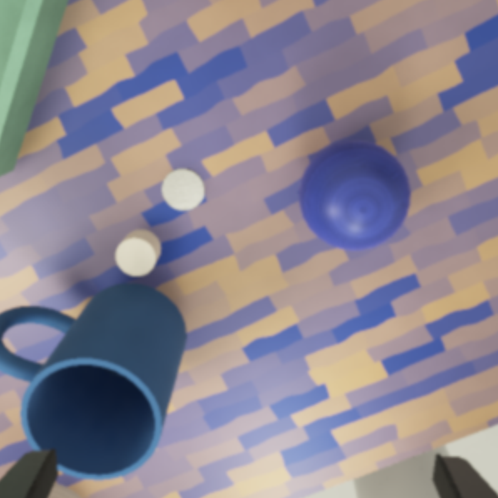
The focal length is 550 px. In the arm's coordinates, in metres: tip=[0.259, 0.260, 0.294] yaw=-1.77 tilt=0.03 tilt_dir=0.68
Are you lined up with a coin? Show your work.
Coin: pixel (182, 189)
Going straight down, the gripper lands at: (258, 195)
Error right in the image ≈ -0.042 m
Error up in the image ≈ 0.003 m
Image right, in the arm's axes = (cos(yaw), sin(yaw)) = (cos(-1.77), sin(-1.77)) = (-0.198, -0.980)
Image up, in the arm's axes = (-sin(yaw), cos(yaw)) = (0.980, -0.198)
Move = error right × image right + error up × image up = -0.042 × (-0.198, -0.980) + 0.003 × (0.980, -0.198) = (0.011, 0.041) m
New position = tip + move = (0.259, 0.260) + (0.011, 0.041) = (0.270, 0.301) m
Distance to move = √(0.011² + 0.041²) = 0.042 m
Lined up (within 0.02 m)? 0.042 ≥ 0.02, so no
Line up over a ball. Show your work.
Ball: pixel (355, 194)
Going straight down, the gripper lands at: (258, 195)
Error right in the image ≈ 0.045 m
Error up in the image ≈ 0.015 m
Image right, in the arm's axes = (cos(yaw), sin(yaw)) = (cos(-1.77), sin(-1.77)) = (-0.198, -0.980)
Image up, in the arm's axes = (-sin(yaw), cos(yaw)) = (0.980, -0.198)
Move = error right × image right + error up × image up = 0.045 × (-0.198, -0.980) + 0.015 × (0.980, -0.198) = (0.006, -0.047) m
New position = tip + move = (0.259, 0.260) + (0.006, -0.047) = (0.265, 0.213) m
Distance to move = √(0.006² + (-0.047)²) = 0.047 m
Lined up to begin with (within 0.02 m)? 0.047 ≥ 0.02, so no
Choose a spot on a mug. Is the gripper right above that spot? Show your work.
Mug: pixel (92, 398)
Going straight down, the gripper lands at: (258, 195)
Error right in the image ≈ -0.093 m
Error up in the image ≈ -0.115 m
Image right, in the arm's axes = (cos(yaw), sin(yaw)) = (cos(-1.77), sin(-1.77)) = (-0.198, -0.980)
Image up, in the arm's axes = (-sin(yaw), cos(yaw)) = (0.980, -0.198)
Move = error right × image right + error up × image up = -0.093 × (-0.198, -0.980) + (-0.115) × (0.980, -0.198) = (-0.094, 0.114) m
New position = tip + move = (0.259, 0.260) + (-0.094, 0.114) = (0.165, 0.374) m
Distance to move = √((-0.094)² + 0.114²) = 0.148 m
Lined up (within 0.02 m)? 0.148 ≥ 0.02, so no
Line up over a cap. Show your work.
Cap: pixel (137, 253)
Going straight down, the gripper lands at: (258, 195)
Error right in the image ≈ -0.066 m
Error up in the image ≈ -0.031 m
Image right, in the arm's axes = (cos(yaw), sin(yaw)) = (cos(-1.77), sin(-1.77)) = (-0.198, -0.980)
Image up, in the arm's axes = (-sin(yaw), cos(yaw)) = (0.980, -0.198)
Move = error right × image right + error up × image up = -0.066 × (-0.198, -0.980) + (-0.031) × (0.980, -0.198) = (-0.017, 0.071) m
New position = tip + move = (0.259, 0.260) + (-0.017, 0.071) = (0.242, 0.331) m
Distance to move = √((-0.017)² + 0.071²) = 0.073 m
Lined up to begin with (within 0.02 m)? 0.073 ≥ 0.02, so no
